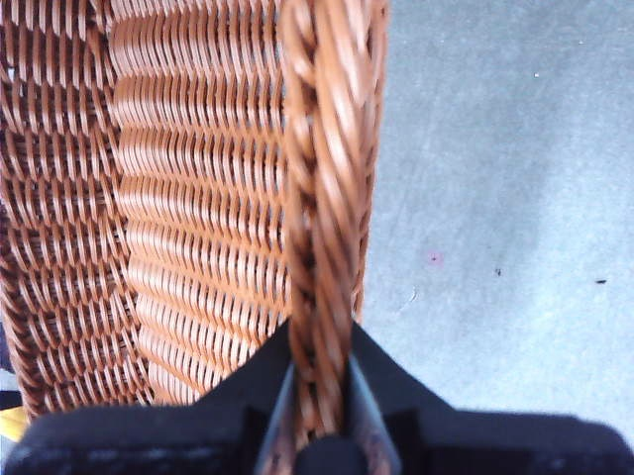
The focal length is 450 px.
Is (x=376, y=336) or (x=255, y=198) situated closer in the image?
(x=255, y=198)

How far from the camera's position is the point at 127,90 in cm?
21.5

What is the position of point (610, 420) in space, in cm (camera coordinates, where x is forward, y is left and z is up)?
(25.7, -16.5, -10.6)

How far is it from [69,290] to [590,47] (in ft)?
0.978

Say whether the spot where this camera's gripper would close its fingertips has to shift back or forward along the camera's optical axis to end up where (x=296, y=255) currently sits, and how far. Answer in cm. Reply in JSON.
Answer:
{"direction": "back", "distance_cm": 3.6}

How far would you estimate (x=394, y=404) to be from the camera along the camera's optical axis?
0.263ft

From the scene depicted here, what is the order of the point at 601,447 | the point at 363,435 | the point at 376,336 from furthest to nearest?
the point at 376,336
the point at 363,435
the point at 601,447

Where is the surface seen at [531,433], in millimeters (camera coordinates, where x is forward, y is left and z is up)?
(55, -25, -24)

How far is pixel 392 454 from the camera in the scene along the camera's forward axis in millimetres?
60

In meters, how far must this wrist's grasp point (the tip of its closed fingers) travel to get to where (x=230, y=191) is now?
0.076

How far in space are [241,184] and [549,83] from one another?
0.182m

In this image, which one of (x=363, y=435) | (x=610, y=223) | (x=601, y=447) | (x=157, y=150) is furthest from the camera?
(x=610, y=223)

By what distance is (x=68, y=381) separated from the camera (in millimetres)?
227

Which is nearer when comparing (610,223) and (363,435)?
(363,435)

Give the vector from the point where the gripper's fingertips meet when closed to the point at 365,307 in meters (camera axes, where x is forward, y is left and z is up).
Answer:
(0.162, -0.027, -0.021)

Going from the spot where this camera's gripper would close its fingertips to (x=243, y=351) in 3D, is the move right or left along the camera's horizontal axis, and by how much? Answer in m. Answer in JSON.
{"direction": "left", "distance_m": 0.034}

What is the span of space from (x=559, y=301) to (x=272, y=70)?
0.677ft

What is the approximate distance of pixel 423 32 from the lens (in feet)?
0.864

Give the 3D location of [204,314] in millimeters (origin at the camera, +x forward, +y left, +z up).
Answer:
(202, 54, -35)

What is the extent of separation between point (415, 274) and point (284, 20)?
0.215m

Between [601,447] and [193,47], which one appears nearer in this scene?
[601,447]

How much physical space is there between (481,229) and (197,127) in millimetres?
172

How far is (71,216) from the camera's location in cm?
22.2

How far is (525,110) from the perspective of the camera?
0.251 metres

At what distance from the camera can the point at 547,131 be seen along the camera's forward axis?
9.81 inches

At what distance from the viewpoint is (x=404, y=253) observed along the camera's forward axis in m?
0.283

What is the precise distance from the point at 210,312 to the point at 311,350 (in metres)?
0.111
